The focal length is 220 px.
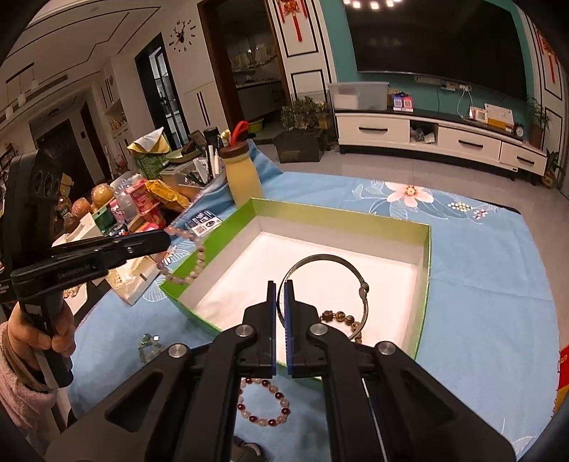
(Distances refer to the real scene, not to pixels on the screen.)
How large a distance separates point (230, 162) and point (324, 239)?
0.802ft

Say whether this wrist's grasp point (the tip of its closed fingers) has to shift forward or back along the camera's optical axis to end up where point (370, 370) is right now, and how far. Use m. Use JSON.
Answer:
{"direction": "back", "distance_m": 0.067}

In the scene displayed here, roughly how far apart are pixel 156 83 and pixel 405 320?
438.3 cm

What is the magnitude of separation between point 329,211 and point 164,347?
29.8 cm

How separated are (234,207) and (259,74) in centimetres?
403.8

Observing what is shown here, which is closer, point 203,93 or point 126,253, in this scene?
point 126,253

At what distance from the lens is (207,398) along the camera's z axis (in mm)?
46

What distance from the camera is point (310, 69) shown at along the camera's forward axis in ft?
5.335

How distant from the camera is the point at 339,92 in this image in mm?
1444

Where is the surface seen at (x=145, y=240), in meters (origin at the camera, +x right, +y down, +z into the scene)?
(-0.113, 0.008, 0.157)

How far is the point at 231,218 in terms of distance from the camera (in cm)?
32.8

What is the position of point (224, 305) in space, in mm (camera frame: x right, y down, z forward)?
(-79, 103, 284)

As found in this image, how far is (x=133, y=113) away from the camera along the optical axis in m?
2.626

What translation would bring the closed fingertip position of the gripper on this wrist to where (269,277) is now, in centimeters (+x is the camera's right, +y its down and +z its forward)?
(-1.9, 3.0, 18.1)

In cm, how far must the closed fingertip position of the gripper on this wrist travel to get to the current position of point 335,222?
18.9

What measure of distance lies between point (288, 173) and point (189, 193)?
267 millimetres

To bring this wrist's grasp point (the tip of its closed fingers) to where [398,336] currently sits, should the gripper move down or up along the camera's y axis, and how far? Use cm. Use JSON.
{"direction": "down", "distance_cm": 8.0}

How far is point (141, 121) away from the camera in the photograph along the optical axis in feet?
9.176

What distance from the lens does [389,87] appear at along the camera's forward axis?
1.417 metres

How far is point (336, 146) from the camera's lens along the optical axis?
73.00 inches

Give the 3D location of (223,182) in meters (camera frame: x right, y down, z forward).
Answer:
(-0.130, -0.109, 0.469)

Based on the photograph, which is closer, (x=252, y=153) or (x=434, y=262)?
(x=434, y=262)

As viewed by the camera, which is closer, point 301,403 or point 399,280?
point 301,403

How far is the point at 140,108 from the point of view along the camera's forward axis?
2.696 meters

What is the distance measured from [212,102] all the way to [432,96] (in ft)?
8.113

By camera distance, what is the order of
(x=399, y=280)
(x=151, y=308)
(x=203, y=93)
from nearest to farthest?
(x=399, y=280), (x=151, y=308), (x=203, y=93)

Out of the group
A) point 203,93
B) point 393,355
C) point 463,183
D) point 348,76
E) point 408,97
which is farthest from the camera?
point 203,93
